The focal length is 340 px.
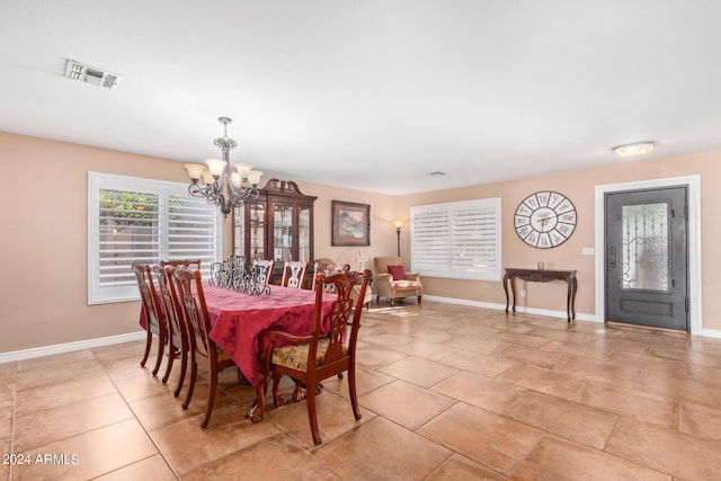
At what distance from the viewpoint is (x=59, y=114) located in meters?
3.15

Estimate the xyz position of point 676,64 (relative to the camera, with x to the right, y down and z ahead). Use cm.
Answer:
(217, -120, 233)

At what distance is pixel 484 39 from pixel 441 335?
3.59 metres

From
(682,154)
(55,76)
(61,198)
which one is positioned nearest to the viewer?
(55,76)

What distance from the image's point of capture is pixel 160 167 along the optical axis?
15.3ft

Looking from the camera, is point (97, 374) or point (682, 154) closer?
point (97, 374)

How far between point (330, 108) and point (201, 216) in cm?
292

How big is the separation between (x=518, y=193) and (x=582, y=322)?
2.43 metres

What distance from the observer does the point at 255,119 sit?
11.0 feet

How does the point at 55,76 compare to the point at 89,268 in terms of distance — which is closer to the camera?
the point at 55,76

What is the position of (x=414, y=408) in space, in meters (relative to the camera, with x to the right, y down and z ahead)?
(0.40, 1.26, 2.56)

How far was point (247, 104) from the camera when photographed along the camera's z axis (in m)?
2.99

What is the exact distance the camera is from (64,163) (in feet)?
13.0

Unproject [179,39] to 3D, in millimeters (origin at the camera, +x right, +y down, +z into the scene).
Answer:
(-1088, -1206, 2043)

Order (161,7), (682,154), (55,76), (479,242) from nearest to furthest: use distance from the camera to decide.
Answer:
(161,7) < (55,76) < (682,154) < (479,242)

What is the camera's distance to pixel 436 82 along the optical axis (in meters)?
2.60

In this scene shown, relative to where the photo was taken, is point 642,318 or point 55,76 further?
point 642,318

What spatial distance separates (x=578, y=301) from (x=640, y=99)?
3689 mm

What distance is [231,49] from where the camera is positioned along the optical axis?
2145 millimetres

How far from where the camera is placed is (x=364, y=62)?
91.1 inches

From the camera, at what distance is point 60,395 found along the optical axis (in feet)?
9.16

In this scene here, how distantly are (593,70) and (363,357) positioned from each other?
10.7 feet

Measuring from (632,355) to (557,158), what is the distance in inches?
104
